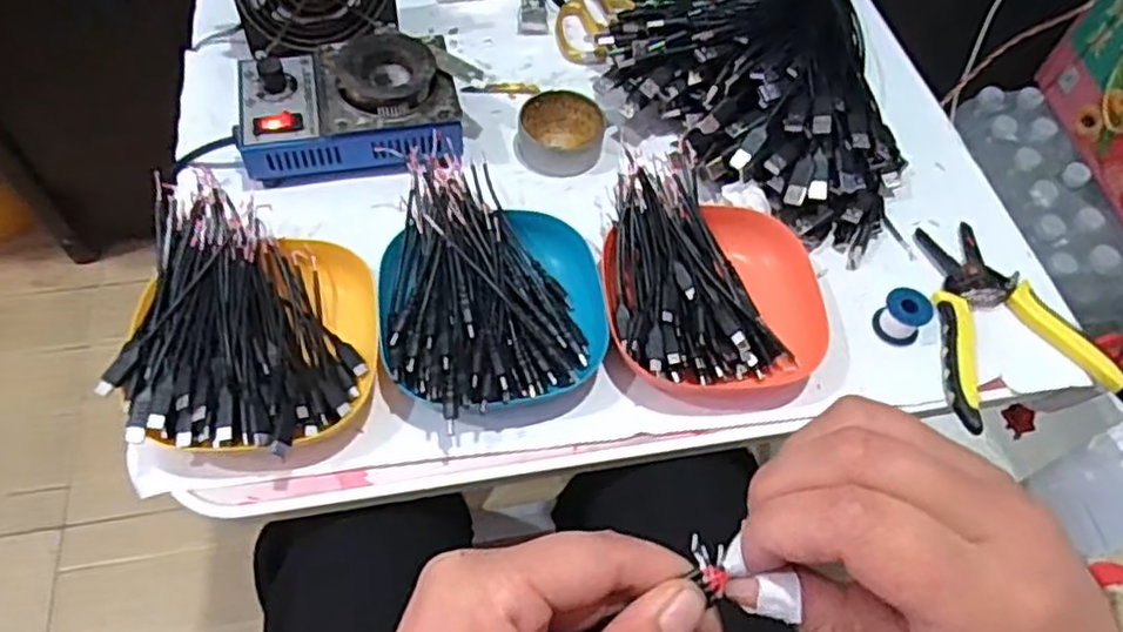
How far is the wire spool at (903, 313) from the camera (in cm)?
51.2
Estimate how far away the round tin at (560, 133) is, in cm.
58.3
